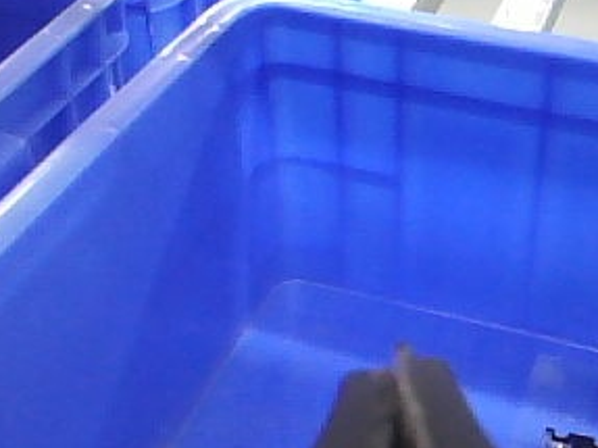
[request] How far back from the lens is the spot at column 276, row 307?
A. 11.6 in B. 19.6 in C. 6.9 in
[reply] B. 19.6 in
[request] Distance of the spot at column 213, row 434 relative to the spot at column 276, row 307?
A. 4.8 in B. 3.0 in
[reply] B. 3.0 in
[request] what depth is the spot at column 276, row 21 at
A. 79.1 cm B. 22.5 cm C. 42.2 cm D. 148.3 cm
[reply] C. 42.2 cm
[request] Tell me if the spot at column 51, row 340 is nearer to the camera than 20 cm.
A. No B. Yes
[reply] A. No
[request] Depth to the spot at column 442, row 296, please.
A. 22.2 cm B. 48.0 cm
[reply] B. 48.0 cm
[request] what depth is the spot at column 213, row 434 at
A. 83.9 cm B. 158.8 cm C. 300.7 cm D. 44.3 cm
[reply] D. 44.3 cm
